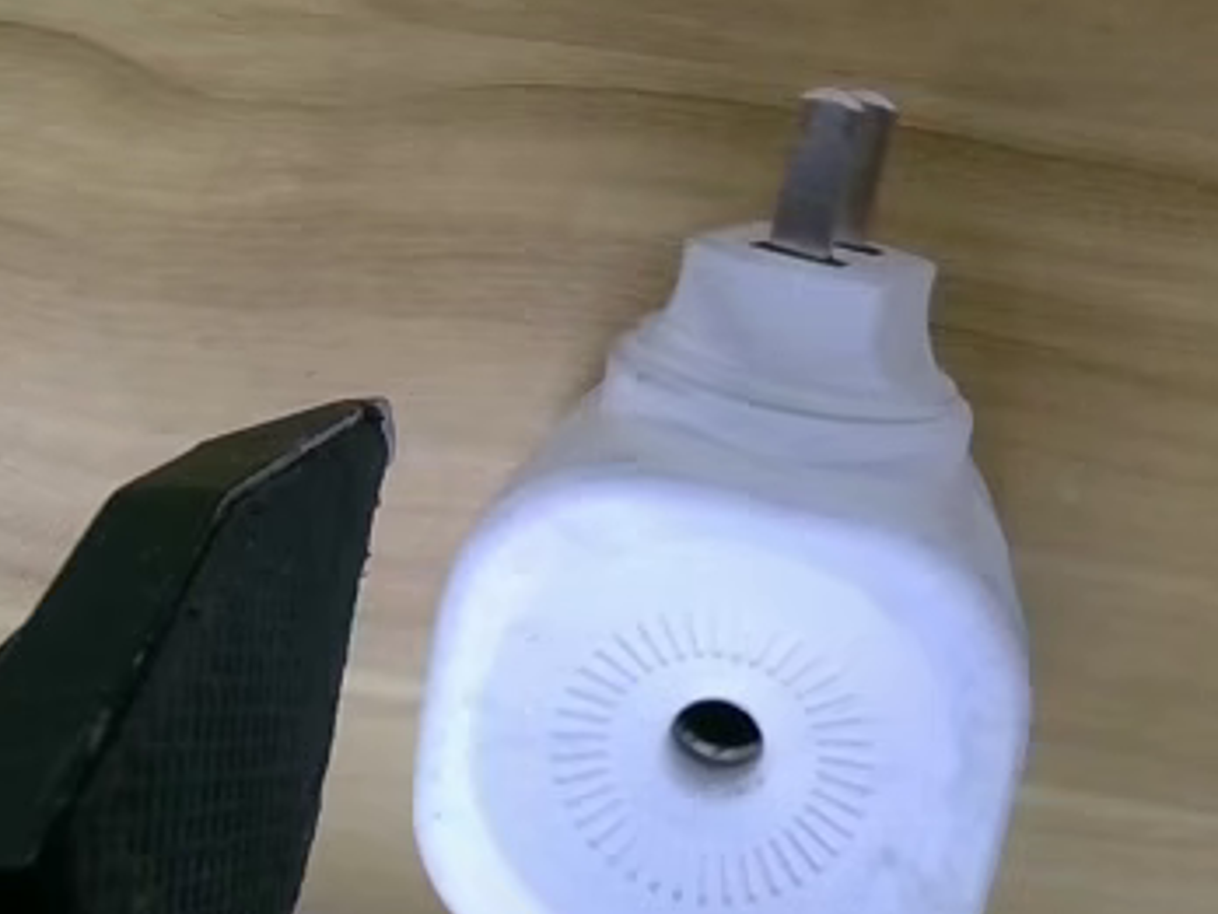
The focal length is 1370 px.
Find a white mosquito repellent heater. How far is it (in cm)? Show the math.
Pixel: (729, 698)
Edge pixels: (507, 496), (1018, 614)
Apparent size = sqrt((1018 - 507)**2 + (614 - 496)**2) = 524 px
Actual size ~ 4.4 cm
Distance from the camera = focal length * actual size / apparent size = 1370 * 4.4 / 524 = 11.5 cm
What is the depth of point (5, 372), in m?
0.169
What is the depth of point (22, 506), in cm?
17.1
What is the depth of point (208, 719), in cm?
7.0
